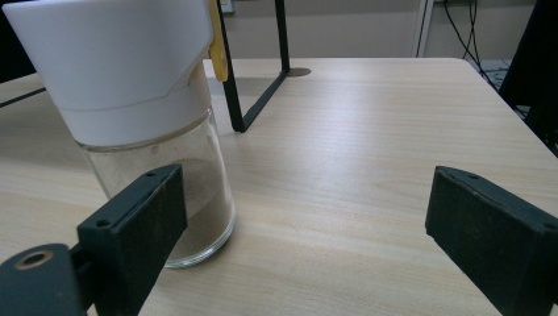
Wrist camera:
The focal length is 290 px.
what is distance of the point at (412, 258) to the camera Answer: 13.8 cm
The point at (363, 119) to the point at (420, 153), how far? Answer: 6.7 cm
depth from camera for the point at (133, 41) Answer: 8.7 cm
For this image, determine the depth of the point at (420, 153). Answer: 21.2 cm
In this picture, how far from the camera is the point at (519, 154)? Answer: 20.2 cm
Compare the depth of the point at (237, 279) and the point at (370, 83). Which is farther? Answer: the point at (370, 83)
